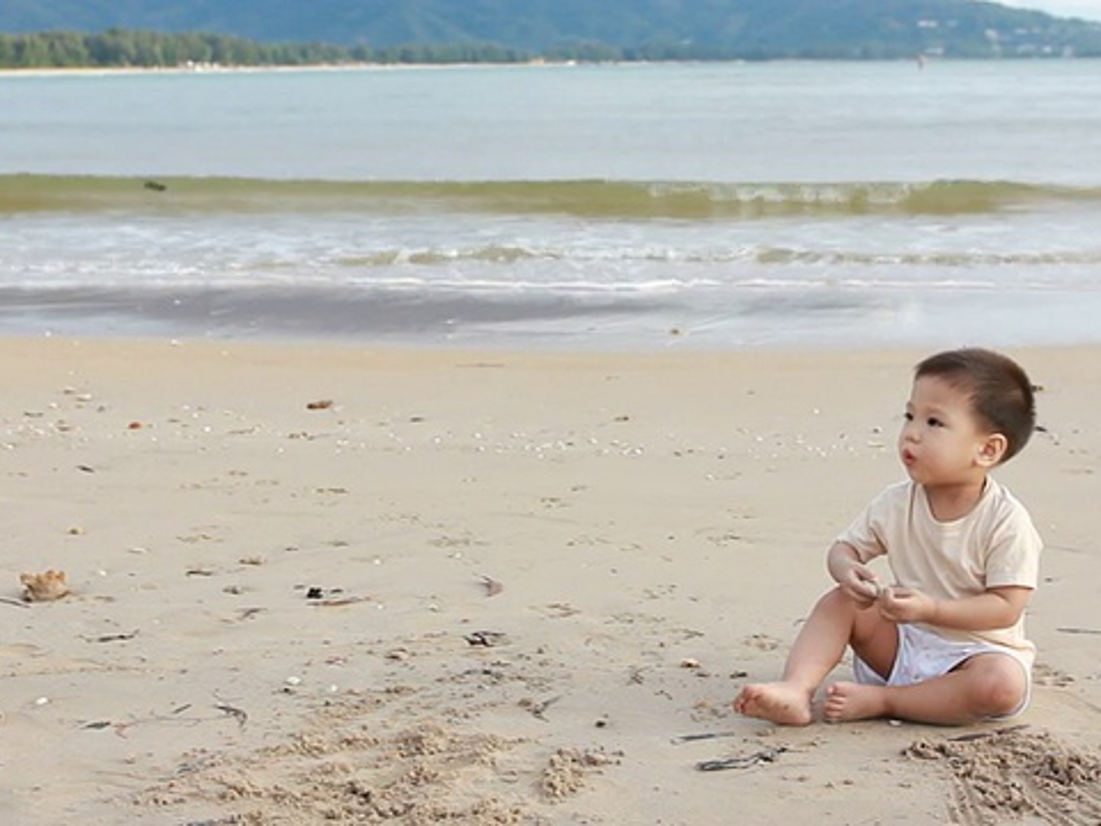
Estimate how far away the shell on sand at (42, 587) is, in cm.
428.1
